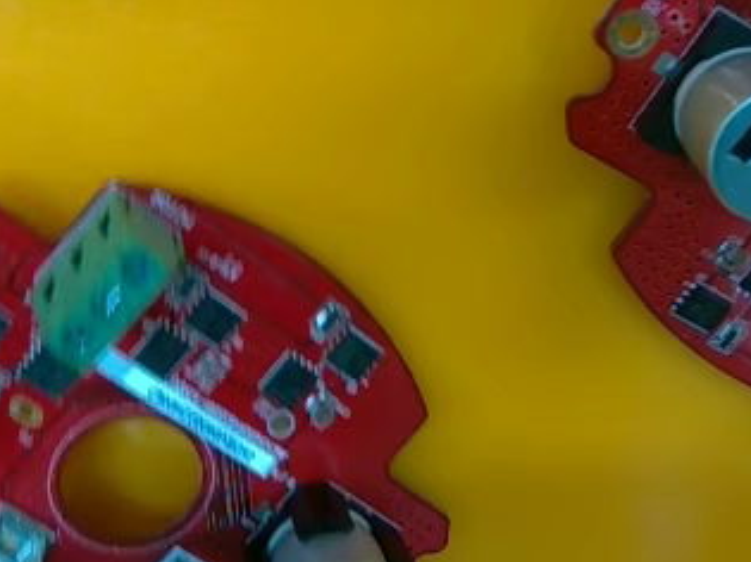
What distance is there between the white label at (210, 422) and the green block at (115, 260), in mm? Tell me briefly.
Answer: distance from the white label at (210, 422) to the green block at (115, 260) is roughly 26 mm
